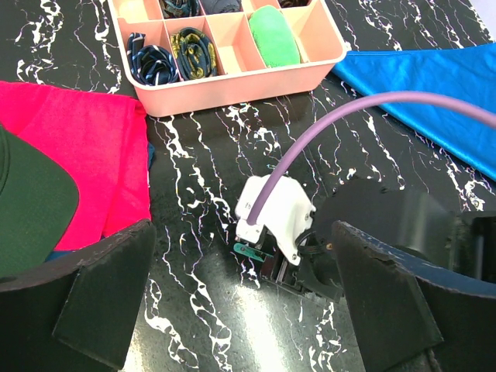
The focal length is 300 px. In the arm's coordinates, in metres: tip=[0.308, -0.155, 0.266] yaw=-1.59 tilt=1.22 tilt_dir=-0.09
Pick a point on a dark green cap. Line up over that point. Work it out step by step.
Dark green cap: at (39, 193)
Spot straight below the gripper: (208, 270)
Gap right in the image: about -0.192 m
Gap up in the image: about 0.072 m
Image right, in the arm's axes = (cos(yaw), sin(yaw)) = (cos(-1.59), sin(-1.59)) = (-0.019, -1.000)
Image up, in the arm's axes = (-sin(yaw), cos(yaw)) = (1.000, -0.019)
Move = gap right * image right + gap up * image up = -0.192 * (-0.019, -1.000) + 0.072 * (1.000, -0.019) = (0.076, 0.191) m
New position = tip + move = (0.308, -0.155) + (0.076, 0.191) = (0.384, 0.036) m
Length of the move = sqrt(0.076^2 + 0.191^2) = 0.206 m
Lined up already (within 0.02 m)? 0.206 >= 0.02, so no
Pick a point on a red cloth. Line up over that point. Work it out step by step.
Red cloth: at (91, 133)
Spot straight below the gripper: (208, 270)
Gap right in the image: about -0.156 m
Gap up in the image: about 0.157 m
Image right, in the arm's axes = (cos(yaw), sin(yaw)) = (cos(-1.59), sin(-1.59)) = (-0.019, -1.000)
Image up, in the arm's axes = (-sin(yaw), cos(yaw)) = (1.000, -0.019)
Move = gap right * image right + gap up * image up = -0.156 * (-0.019, -1.000) + 0.157 * (1.000, -0.019) = (0.160, 0.153) m
New position = tip + move = (0.308, -0.155) + (0.160, 0.153) = (0.468, -0.002) m
Length of the move = sqrt(0.160^2 + 0.153^2) = 0.221 m
Lined up already (within 0.02 m)? 0.221 >= 0.02, so no
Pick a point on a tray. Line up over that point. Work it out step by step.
Tray: at (245, 80)
Spot straight below the gripper: (208, 270)
Gap right in the image: about 0.030 m
Gap up in the image: about 0.240 m
Image right, in the arm's axes = (cos(yaw), sin(yaw)) = (cos(-1.59), sin(-1.59)) = (-0.019, -1.000)
Image up, in the arm's axes = (-sin(yaw), cos(yaw)) = (1.000, -0.019)
Move = gap right * image right + gap up * image up = 0.030 * (-0.019, -1.000) + 0.240 * (1.000, -0.019) = (0.239, -0.035) m
New position = tip + move = (0.308, -0.155) + (0.239, -0.035) = (0.547, -0.190) m
Length of the move = sqrt(0.239^2 + (-0.035)^2) = 0.242 m
Lined up already (within 0.02 m)? 0.242 >= 0.02, so no
